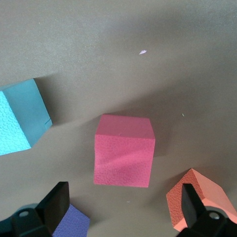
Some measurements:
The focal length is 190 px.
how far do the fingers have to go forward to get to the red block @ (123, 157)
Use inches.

The red block @ (123, 157) is 1.3 in ahead.

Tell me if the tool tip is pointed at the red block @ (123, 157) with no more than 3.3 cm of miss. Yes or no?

Yes.

